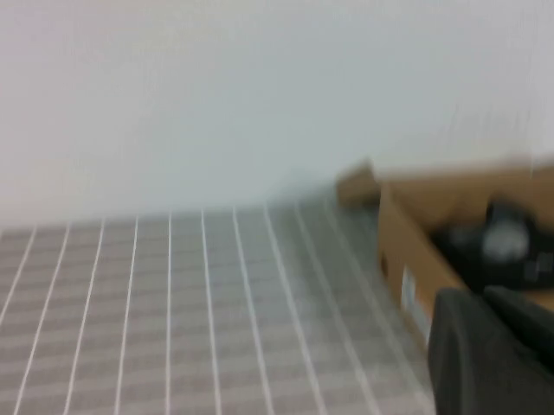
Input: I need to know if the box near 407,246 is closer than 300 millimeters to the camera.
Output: no
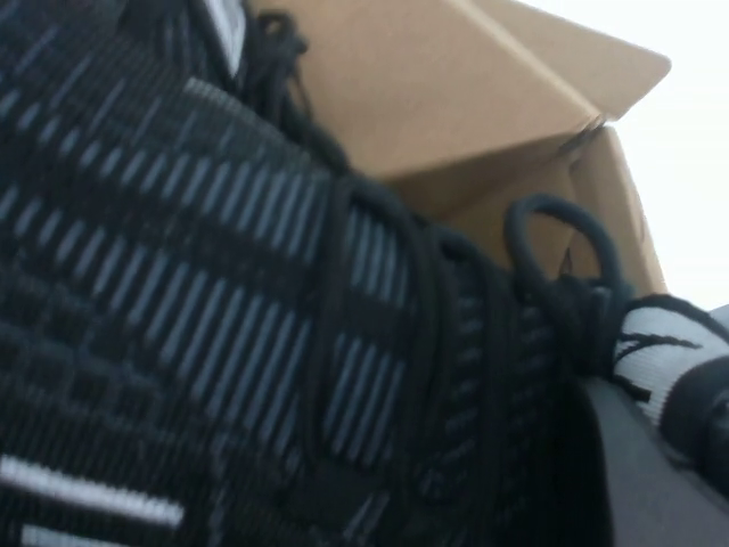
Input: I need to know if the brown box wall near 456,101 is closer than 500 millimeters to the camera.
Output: yes
